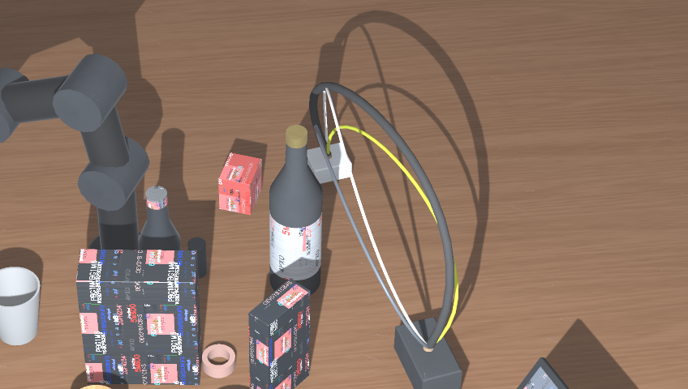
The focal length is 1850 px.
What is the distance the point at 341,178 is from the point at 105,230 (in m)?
0.423

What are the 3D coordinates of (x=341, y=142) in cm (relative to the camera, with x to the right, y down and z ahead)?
(-0.3, -7.3, 257.8)

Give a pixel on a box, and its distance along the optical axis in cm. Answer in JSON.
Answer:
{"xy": [280, 338], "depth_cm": 251.4}

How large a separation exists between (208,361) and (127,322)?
158 millimetres

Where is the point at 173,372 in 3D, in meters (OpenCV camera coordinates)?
(-0.240, 0.251, 2.604)

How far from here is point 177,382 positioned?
262.1 cm

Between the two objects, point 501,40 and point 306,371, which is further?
point 501,40

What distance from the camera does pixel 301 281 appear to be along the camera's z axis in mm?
2723

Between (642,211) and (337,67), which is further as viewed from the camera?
(337,67)

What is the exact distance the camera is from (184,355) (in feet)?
8.461

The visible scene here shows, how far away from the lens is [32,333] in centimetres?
266.6

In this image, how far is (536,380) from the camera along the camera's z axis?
7.975 ft

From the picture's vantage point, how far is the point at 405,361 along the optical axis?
2.640 m

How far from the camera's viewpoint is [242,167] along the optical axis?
285.1 centimetres

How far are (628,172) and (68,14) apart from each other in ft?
3.295

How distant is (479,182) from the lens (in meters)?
2.935

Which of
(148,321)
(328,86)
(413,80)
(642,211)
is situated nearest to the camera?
(148,321)

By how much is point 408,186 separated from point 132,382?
57.6 centimetres
